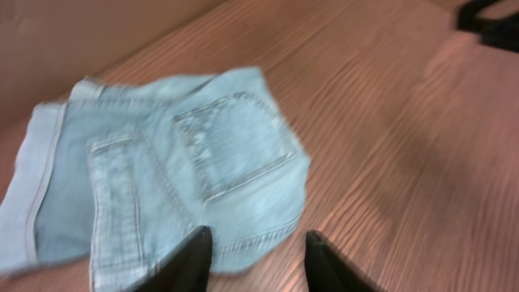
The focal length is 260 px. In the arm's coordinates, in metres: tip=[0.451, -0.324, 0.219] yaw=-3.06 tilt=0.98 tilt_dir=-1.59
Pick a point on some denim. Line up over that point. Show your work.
Denim: pixel (177, 156)
Going straight down, the gripper lands at: (228, 276)
Gap right in the image ≈ -0.069 m
Gap up in the image ≈ 0.119 m
Image right, in the arm's axes = (cos(yaw), sin(yaw)) = (cos(-3.06), sin(-3.06)) = (-0.997, -0.082)
Image up, in the arm's axes = (-sin(yaw), cos(yaw)) = (0.082, -0.997)
Move = gap right * image right + gap up * image up = -0.069 * (-0.997, -0.082) + 0.119 * (0.082, -0.997) = (0.079, -0.113) m
Target = tip + move = (0.451, -0.324) + (0.079, -0.113) = (0.530, -0.437) m
Length of the move = sqrt(0.079^2 + (-0.113)^2) = 0.138 m
Lined up already (within 0.02 m)? 0.138 >= 0.02, so no
